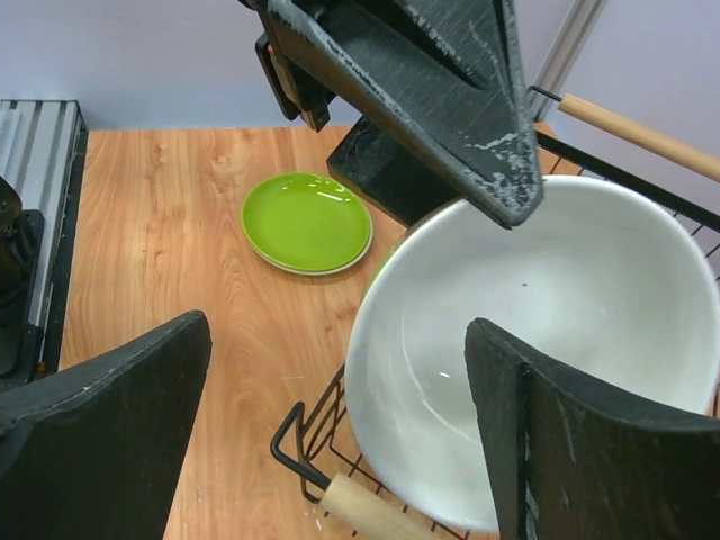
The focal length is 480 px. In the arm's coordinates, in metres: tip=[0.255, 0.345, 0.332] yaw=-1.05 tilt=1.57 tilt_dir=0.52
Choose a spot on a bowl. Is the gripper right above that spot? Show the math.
Bowl: pixel (590, 280)
Going straight down, the gripper lands at: (298, 456)
Error right in the image ≈ 0.085 m
Error up in the image ≈ 0.019 m
Image right, in the arm's axes = (cos(yaw), sin(yaw)) = (cos(-1.05), sin(-1.05)) = (0.498, -0.867)
Image up, in the arm's axes = (-sin(yaw), cos(yaw)) = (0.867, 0.498)
Move = error right · image right + error up · image up = 0.085 · (0.498, -0.867) + 0.019 · (0.867, 0.498) = (0.059, -0.064) m
Goal = tip + move = (0.255, 0.345) + (0.059, -0.064) = (0.314, 0.281) m
Length of the move = √(0.059² + (-0.064)²) = 0.087 m
Lined up (within 0.02 m)? 0.087 ≥ 0.02, so no
